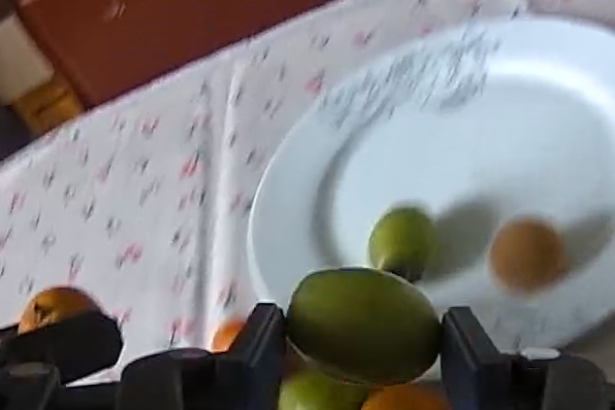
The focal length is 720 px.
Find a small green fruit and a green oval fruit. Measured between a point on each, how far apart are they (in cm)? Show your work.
Small green fruit: pixel (403, 236), depth: about 27.7 cm
Green oval fruit: pixel (363, 325), depth: about 13.7 cm
Difference across the image: about 1.6 cm
Depth difference = 27.7 - 13.7 = 14.0 cm
Straight-line distance = sqrt(difference across the image^2 + depth difference^2) = sqrt(1.6^2 + 14.0^2) = 14.1 cm
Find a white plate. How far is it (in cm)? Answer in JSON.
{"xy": [563, 91], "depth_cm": 33.2}
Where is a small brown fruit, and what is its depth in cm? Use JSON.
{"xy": [526, 252], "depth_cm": 25.2}
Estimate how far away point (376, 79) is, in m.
0.380
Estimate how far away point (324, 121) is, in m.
0.373
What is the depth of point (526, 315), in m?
0.248
